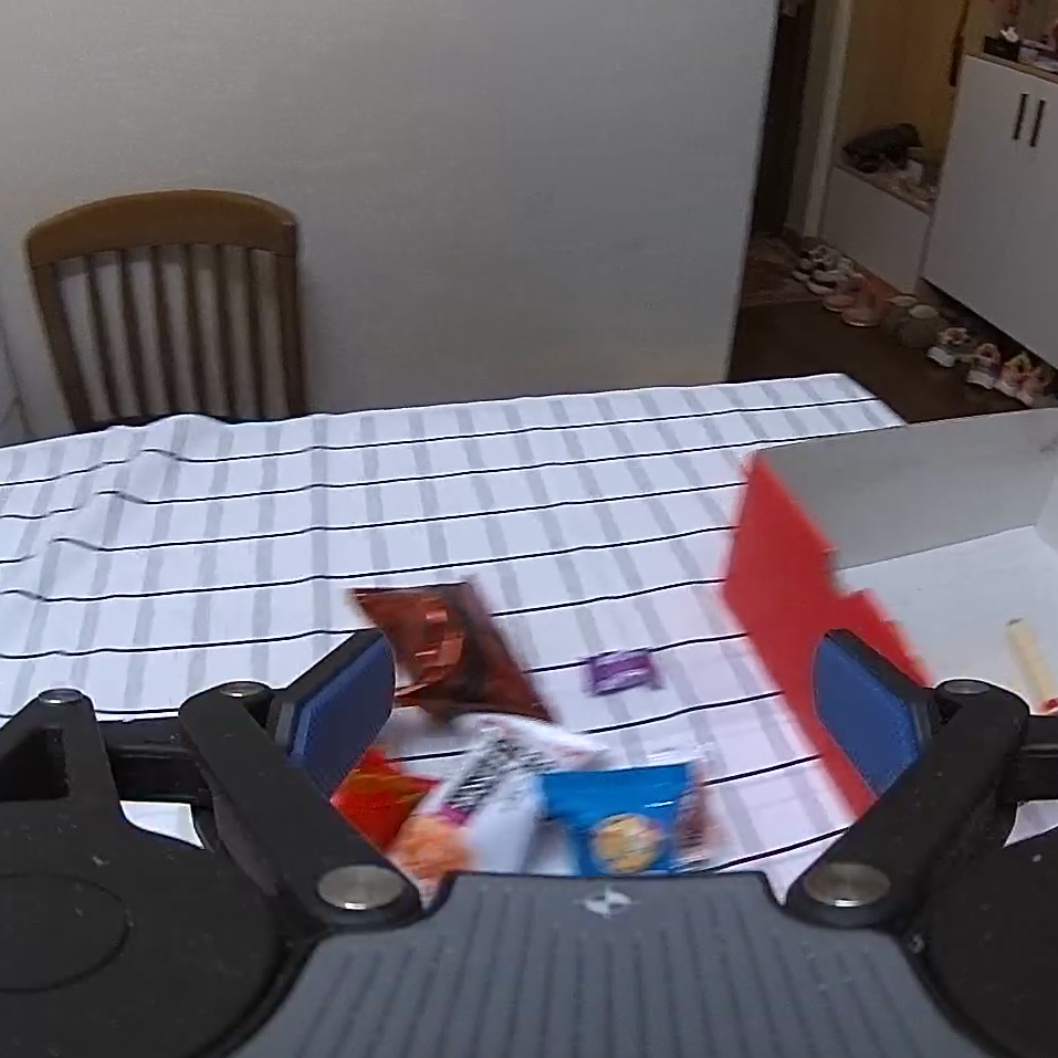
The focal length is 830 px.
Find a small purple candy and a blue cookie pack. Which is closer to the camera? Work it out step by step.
Small purple candy: at (622, 669), depth ≈ 42.4 cm
Blue cookie pack: at (622, 827), depth ≈ 30.0 cm
Comparison: 30.0 < 42.4
Closer: blue cookie pack
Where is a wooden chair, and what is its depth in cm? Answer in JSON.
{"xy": [167, 303], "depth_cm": 107.0}
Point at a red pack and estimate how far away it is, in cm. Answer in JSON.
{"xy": [376, 799], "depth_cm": 29.8}
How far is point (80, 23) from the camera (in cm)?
83.1
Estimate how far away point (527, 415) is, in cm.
63.1
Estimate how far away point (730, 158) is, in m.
1.290
